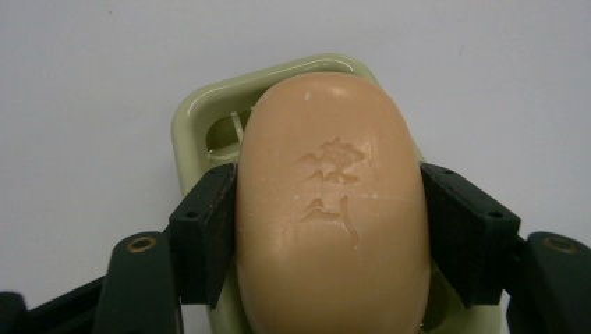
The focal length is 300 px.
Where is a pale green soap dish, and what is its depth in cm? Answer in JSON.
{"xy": [212, 114], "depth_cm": 12.5}
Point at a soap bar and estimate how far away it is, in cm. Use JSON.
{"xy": [333, 260], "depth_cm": 7.3}
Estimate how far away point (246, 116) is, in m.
0.13
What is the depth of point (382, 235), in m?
0.07
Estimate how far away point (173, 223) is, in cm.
6.7
